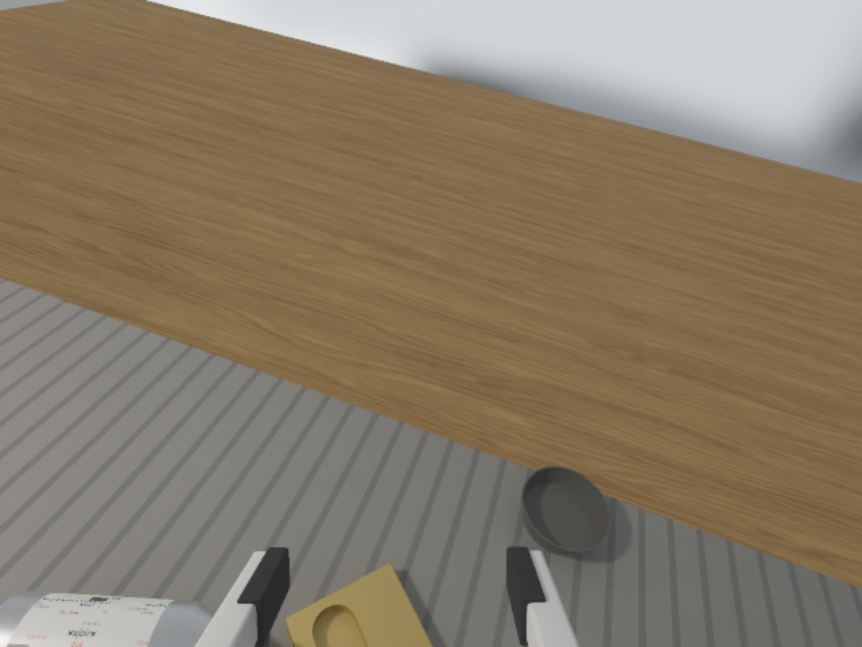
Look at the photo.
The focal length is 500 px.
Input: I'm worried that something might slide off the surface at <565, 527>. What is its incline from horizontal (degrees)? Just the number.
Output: 0
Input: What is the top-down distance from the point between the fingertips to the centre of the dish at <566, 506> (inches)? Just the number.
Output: 7
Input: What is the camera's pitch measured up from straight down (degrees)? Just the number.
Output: 49
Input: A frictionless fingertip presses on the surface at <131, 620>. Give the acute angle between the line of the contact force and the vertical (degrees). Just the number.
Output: 21
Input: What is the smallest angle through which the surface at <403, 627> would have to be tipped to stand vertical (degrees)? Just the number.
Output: 90
